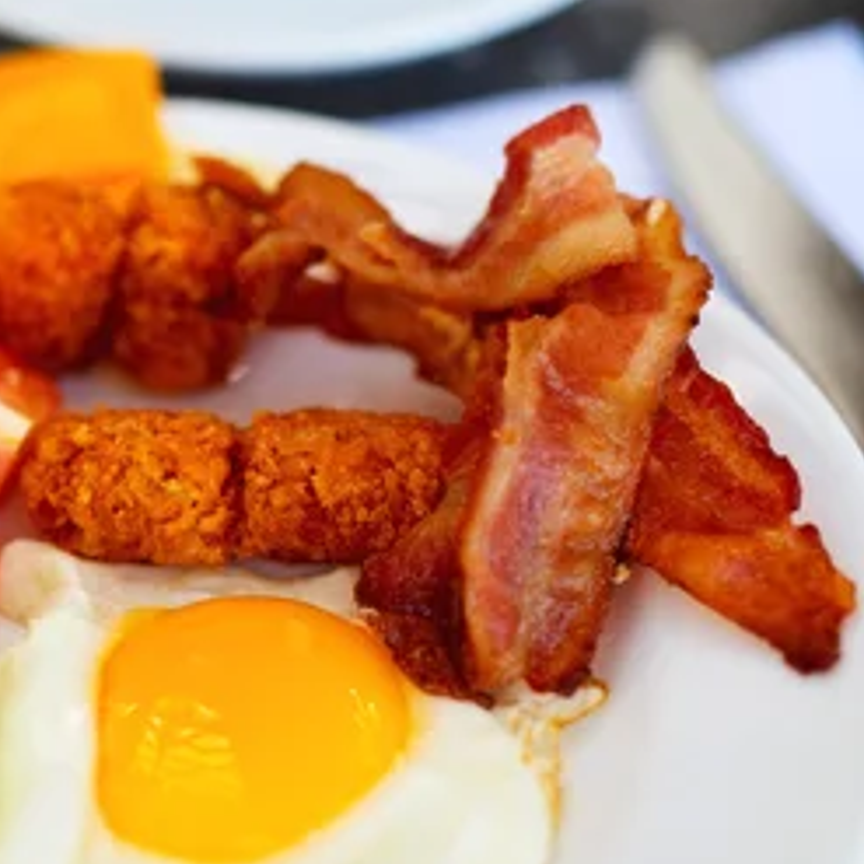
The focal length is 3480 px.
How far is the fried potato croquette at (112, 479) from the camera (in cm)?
45.6
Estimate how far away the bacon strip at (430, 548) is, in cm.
44.4
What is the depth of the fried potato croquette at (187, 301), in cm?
48.6
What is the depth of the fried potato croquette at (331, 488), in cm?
45.4
